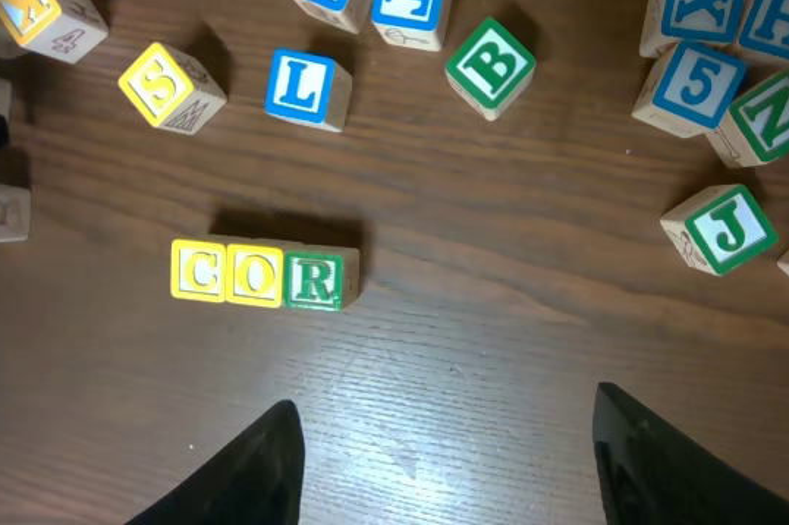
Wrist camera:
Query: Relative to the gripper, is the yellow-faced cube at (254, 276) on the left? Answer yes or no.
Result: yes
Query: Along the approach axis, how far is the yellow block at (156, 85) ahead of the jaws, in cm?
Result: 17.1 cm
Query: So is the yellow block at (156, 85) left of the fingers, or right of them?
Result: left
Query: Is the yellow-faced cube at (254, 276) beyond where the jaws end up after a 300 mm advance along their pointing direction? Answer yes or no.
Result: no
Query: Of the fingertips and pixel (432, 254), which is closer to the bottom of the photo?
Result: the fingertips
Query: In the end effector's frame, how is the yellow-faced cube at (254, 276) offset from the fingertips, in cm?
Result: left by 8.9 cm, down by 3.4 cm, forward by 13.7 cm
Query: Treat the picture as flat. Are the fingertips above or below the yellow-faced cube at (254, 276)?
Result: below
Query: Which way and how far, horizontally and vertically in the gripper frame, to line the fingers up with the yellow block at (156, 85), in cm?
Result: left by 13.6 cm, up by 5.2 cm
